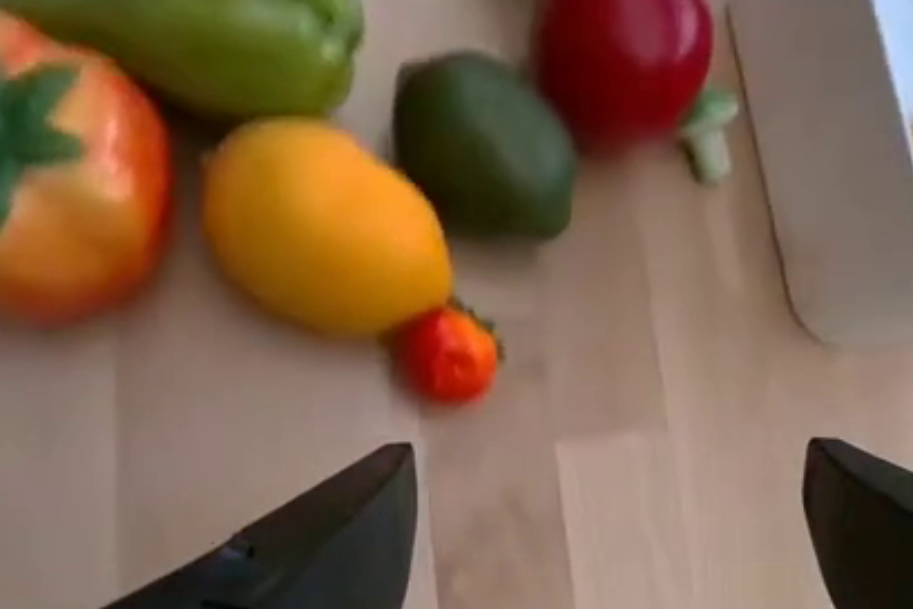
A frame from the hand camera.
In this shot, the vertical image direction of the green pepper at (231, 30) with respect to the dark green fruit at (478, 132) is up.
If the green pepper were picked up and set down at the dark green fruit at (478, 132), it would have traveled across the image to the right.
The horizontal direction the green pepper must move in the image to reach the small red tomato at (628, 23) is right.
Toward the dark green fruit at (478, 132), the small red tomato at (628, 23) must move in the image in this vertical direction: down.
